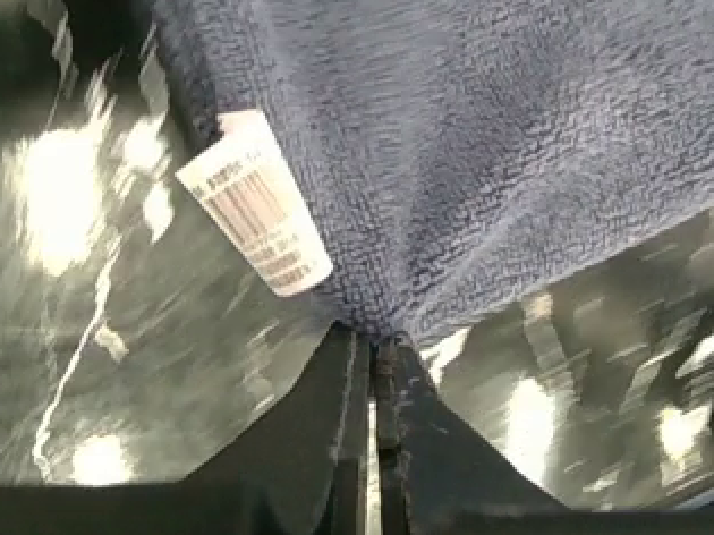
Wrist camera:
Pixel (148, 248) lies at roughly 8 inches from the camera.
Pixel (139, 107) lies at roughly 7 inches from the camera.
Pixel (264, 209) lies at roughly 6 inches from the camera.
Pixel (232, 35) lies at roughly 6 inches from the camera.
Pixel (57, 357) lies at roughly 8 inches from the camera.
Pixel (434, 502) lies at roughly 3 inches from the camera.
